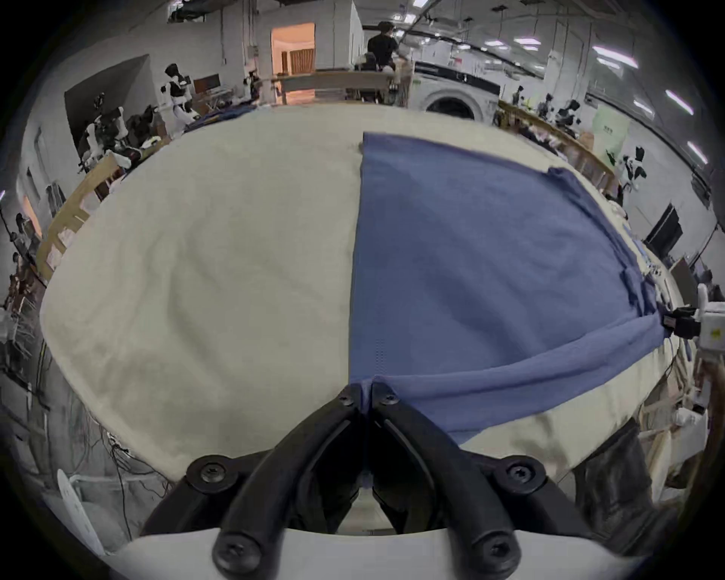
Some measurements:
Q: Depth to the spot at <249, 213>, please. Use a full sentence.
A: The distance between the lens and the spot at <249, 213> is 7.4 inches.
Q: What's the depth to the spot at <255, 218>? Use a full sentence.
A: From the viewpoint of this photo, the spot at <255, 218> is 7.3 inches away.
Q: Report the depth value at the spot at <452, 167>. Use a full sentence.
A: Seen from the camera, the spot at <452, 167> lies at a depth of 11.0 inches.
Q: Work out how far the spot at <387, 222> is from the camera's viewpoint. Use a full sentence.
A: The camera's distance to the spot at <387, 222> comes out to 8.0 inches.
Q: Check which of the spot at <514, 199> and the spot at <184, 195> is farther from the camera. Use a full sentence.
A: Of the pair the spot at <514, 199> and the spot at <184, 195>, the one farther out is the spot at <514, 199>.
